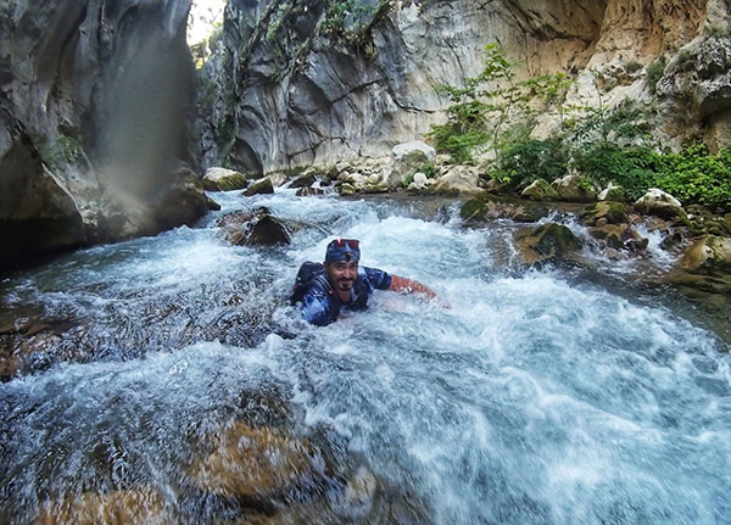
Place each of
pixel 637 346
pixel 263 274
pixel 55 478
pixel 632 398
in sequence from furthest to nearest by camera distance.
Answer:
pixel 263 274 > pixel 637 346 > pixel 632 398 > pixel 55 478

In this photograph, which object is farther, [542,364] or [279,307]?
[279,307]

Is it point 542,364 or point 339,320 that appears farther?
point 339,320

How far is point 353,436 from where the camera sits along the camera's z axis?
224 cm

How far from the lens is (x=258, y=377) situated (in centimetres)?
273

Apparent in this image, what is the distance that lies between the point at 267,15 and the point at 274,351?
27415 mm

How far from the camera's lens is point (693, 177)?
310 inches

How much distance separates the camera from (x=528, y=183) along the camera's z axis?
33.0 ft

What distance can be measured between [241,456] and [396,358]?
4.56 feet

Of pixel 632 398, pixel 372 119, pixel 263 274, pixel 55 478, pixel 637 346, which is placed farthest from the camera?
pixel 372 119

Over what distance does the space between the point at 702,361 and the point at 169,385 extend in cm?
388

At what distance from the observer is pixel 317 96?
74.0 ft

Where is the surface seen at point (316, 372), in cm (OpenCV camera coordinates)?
(-34, 76, 279)

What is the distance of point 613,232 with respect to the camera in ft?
19.9

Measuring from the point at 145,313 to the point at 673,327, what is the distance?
187 inches

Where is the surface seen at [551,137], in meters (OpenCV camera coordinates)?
(5.14, -3.47, 11.12)

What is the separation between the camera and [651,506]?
192 centimetres

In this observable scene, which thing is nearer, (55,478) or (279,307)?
(55,478)

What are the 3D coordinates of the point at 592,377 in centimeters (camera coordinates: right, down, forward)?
(161, 81, 286)

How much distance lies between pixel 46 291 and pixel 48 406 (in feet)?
8.00

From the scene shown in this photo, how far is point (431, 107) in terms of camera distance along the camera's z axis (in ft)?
59.7

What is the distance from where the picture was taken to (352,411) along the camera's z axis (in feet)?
7.96

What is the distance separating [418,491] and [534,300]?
2770mm
